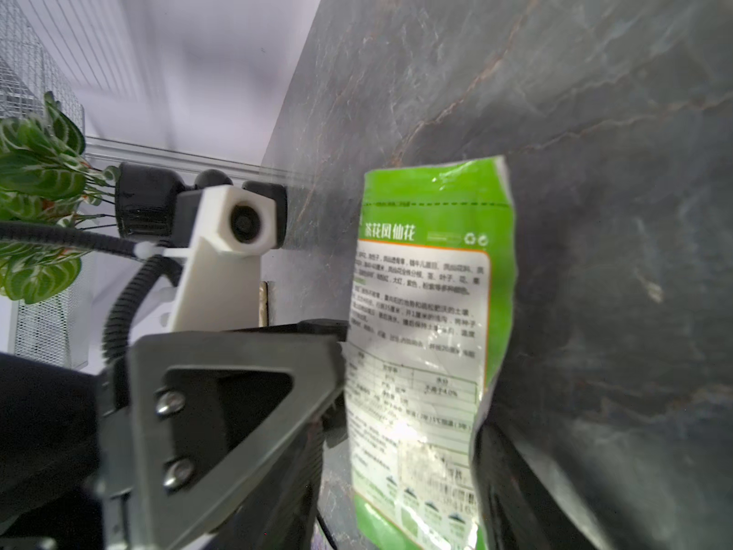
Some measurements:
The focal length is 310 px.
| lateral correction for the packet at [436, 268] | Right. |
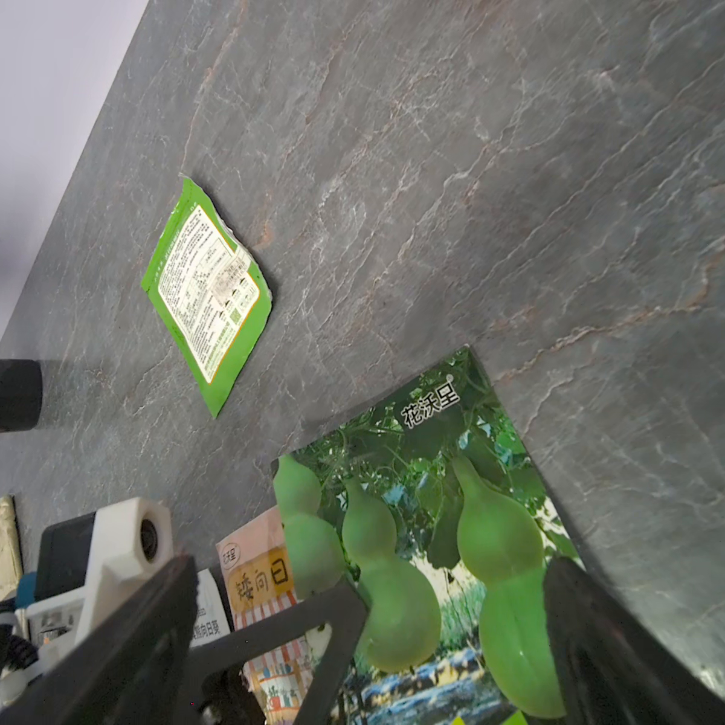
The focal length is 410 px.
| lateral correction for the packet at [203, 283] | Left. |
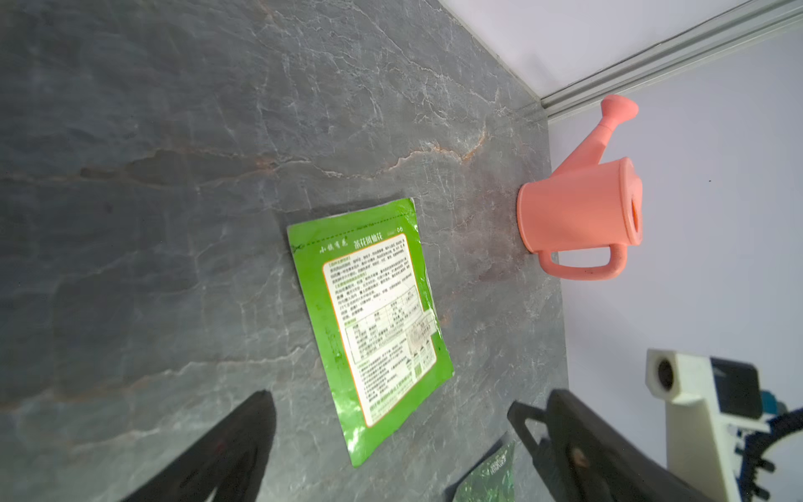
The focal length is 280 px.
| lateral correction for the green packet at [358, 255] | Left. |
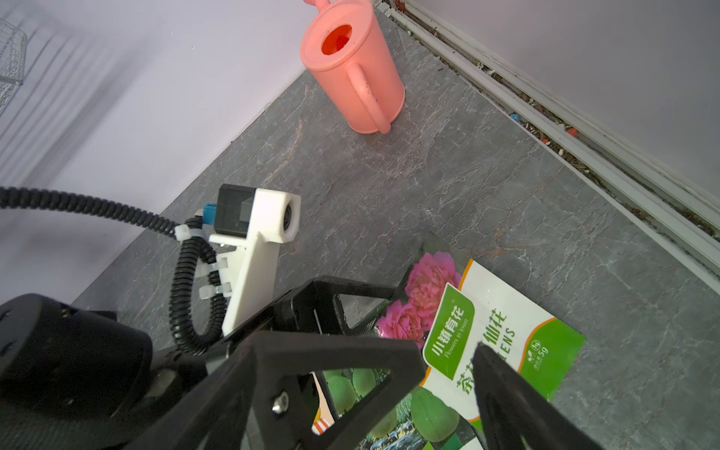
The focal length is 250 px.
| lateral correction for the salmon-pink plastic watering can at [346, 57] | Left. |
